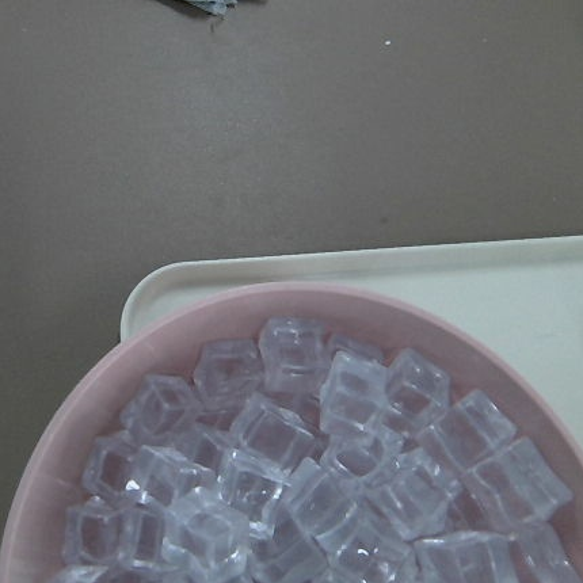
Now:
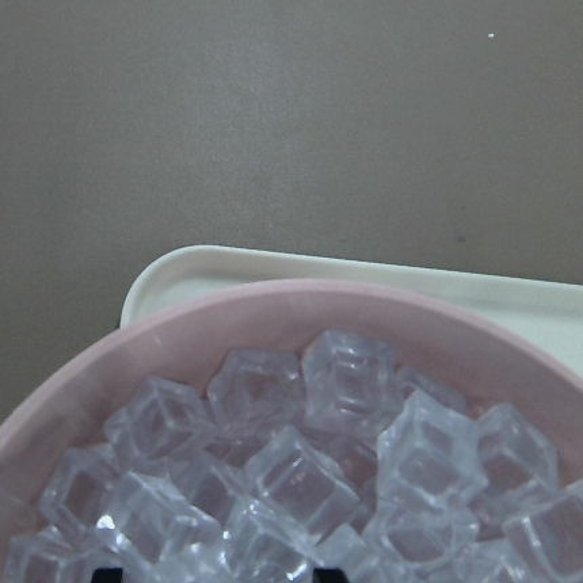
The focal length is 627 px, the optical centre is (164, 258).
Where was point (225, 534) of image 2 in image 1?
[219, 478]
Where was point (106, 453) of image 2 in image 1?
[125, 436]
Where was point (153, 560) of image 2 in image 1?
[168, 503]
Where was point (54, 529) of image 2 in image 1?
[97, 498]
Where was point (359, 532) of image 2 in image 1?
[317, 460]
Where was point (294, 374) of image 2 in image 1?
[255, 354]
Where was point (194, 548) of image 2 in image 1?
[197, 490]
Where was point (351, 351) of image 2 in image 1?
[292, 331]
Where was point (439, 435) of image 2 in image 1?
[356, 381]
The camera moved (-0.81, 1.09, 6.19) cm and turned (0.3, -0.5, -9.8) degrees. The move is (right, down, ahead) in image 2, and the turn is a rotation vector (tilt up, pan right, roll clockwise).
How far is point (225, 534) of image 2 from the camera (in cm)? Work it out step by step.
Match in image 1: (219, 478)
Lens distortion: small
With the camera's turn undone = (219, 478) rotated by (-0.3, 0.5, 9.8) degrees = (186, 488)
Parallax in y = 488 - 534 = -46 px
Pixels from centre = 488 - 258 = 230 px
Depth = (focal length * move down - pixels from centre * move ahead) / parallax = (627 * 1.09 - 230 * 6.19) / (-46) = (683.43 - 1423.7) / (-46) = -740.27 / (-46) = 16.1 cm
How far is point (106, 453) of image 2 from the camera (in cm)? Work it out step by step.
Match in image 1: (125, 436)
Lens distortion: small
With the camera's turn undone = (125, 436) rotated by (-0.3, 0.5, 9.8) degrees = (100, 431)
Parallax in y = 431 - 453 = -22 px
Pixels from centre = 431 - 258 = 173 px
Depth = (focal length * move down - pixels from centre * move ahead) / parallax = (627 * 1.09 - 173 * 6.19) / (-22) = (683.43 - 1070.87) / (-22) = -387.44 / (-22) = 17.6 cm
